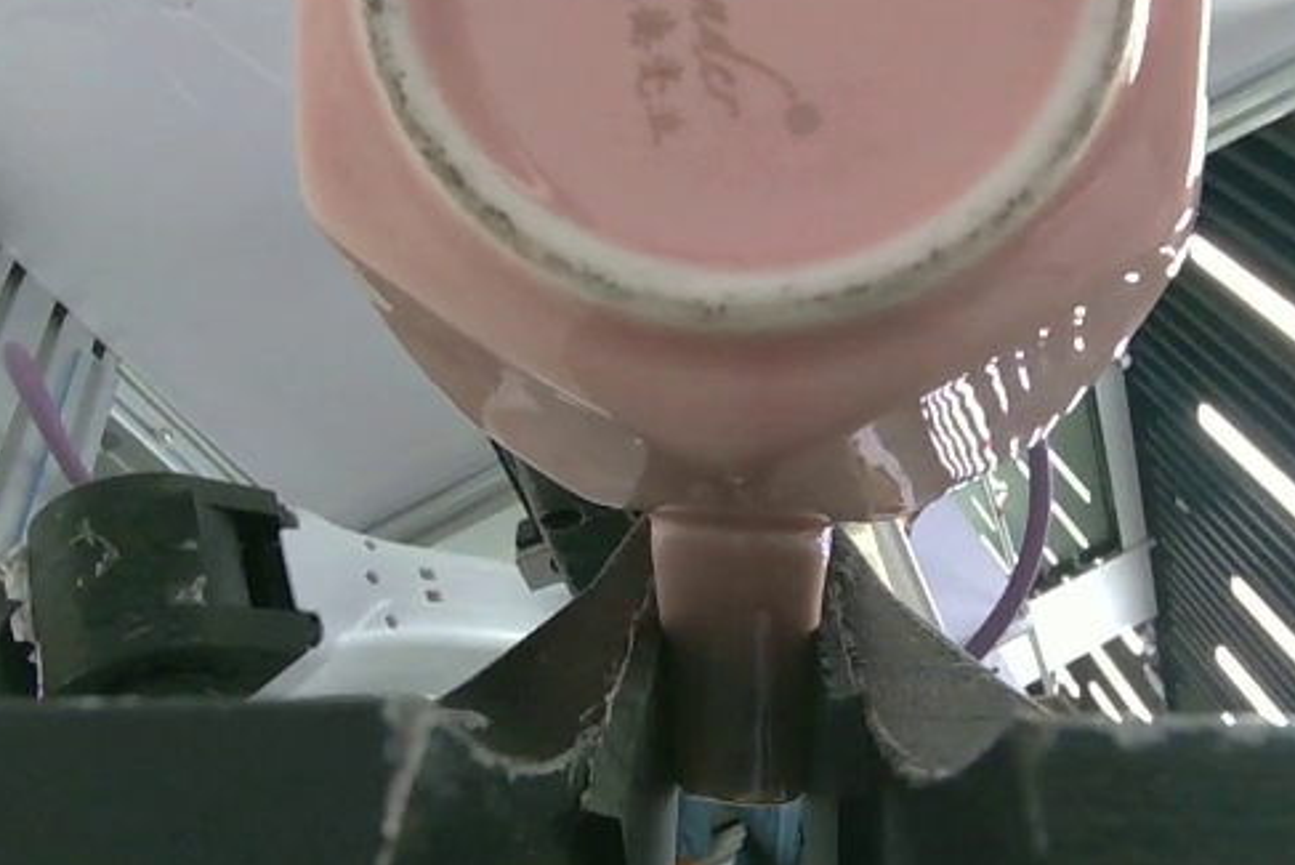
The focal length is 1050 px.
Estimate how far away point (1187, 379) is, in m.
4.068
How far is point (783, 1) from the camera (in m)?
0.068
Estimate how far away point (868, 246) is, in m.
0.067
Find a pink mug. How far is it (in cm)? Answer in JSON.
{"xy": [753, 91], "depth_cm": 6.8}
